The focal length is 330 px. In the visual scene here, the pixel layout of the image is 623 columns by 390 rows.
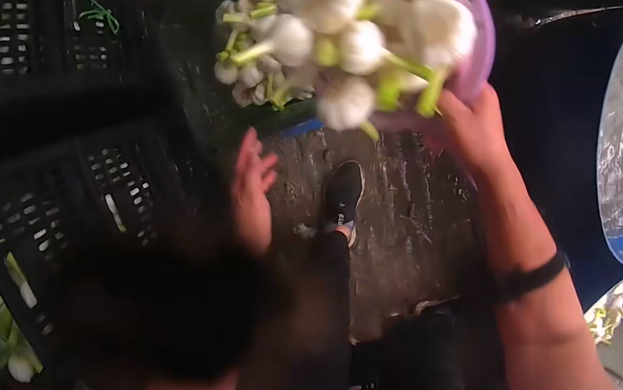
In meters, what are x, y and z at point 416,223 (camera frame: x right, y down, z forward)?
(0.288, 0.080, 0.884)

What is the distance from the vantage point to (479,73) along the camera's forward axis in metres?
0.263

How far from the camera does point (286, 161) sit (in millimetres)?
857

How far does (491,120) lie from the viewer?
0.284 meters

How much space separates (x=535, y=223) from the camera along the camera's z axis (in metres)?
0.266

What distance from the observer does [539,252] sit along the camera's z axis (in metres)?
0.258

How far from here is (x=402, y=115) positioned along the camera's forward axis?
0.359 metres

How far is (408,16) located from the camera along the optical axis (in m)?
0.246

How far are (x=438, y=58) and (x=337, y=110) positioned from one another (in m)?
0.108

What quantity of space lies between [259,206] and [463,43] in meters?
0.287

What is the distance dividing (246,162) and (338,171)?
46.2cm

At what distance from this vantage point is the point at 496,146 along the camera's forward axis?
0.284 metres

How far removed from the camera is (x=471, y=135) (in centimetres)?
28.6

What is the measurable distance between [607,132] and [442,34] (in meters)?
0.589

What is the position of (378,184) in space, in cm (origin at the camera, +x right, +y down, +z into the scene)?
(17.6, -2.6, 85.9)

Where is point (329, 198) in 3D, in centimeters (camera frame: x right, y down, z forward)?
(4.6, 1.0, 87.4)

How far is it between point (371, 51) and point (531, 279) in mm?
260
